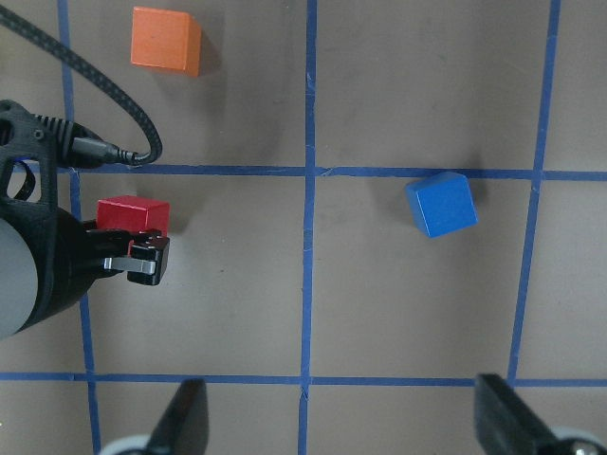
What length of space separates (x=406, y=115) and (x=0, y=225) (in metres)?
0.359

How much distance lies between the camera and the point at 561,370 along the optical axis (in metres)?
0.505

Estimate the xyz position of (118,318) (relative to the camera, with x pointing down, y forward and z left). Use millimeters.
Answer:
(102, 492, 209)

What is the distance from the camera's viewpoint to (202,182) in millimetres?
462

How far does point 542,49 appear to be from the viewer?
17.20 inches

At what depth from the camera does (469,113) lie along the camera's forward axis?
1.472 ft

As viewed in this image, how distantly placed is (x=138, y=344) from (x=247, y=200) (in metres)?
0.207

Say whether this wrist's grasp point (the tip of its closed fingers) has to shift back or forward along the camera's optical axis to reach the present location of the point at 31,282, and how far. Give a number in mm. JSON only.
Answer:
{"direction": "forward", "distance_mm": 80}

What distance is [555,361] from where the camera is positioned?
503 millimetres

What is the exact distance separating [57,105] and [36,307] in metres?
0.280

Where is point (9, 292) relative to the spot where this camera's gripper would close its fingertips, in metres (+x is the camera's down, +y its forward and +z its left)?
(-0.024, 0.067, 0.165)

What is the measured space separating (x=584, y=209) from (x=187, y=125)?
42.7cm

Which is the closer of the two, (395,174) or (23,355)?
(395,174)

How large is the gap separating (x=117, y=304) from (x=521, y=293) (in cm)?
44.7

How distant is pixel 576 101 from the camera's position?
1.466 feet

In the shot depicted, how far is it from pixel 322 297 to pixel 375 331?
0.071 m

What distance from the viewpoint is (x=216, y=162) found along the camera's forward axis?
0.458 m

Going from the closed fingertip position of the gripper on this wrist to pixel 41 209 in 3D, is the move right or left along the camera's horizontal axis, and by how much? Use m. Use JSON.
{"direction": "left", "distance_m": 0.166}

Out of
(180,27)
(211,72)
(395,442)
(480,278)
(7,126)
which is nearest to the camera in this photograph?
(7,126)

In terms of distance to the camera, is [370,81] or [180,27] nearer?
[180,27]

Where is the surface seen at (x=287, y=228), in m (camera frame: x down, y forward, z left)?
(0.001, 0.472, 0.019)

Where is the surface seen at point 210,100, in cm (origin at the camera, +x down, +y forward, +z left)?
(-12.9, 44.6, 9.6)

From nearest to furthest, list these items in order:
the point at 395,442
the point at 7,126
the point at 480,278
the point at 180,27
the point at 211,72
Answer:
the point at 7,126
the point at 180,27
the point at 211,72
the point at 480,278
the point at 395,442

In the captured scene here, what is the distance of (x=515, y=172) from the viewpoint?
0.460 m

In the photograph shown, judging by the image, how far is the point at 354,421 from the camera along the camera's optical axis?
0.517 meters

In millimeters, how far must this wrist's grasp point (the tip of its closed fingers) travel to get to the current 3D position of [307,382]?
367

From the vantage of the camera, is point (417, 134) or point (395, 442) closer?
point (417, 134)
